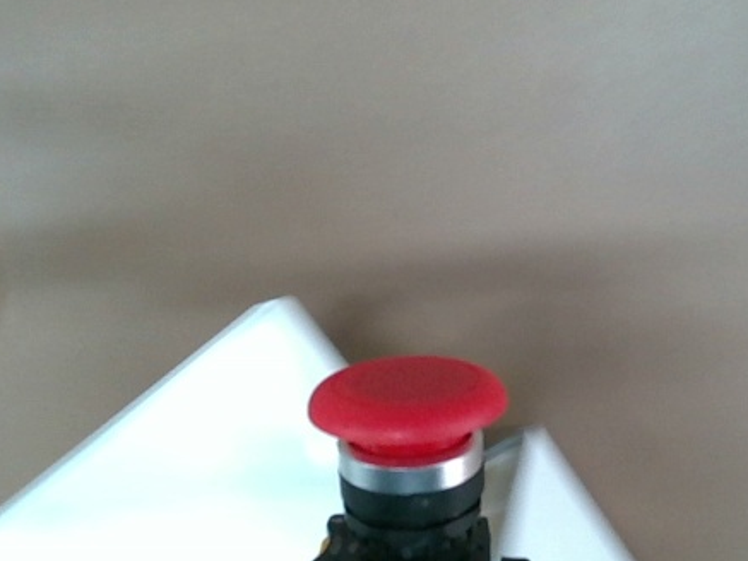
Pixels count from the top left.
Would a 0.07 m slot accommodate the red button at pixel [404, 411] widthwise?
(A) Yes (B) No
A

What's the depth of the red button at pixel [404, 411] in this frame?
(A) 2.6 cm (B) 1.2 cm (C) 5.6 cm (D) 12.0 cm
D

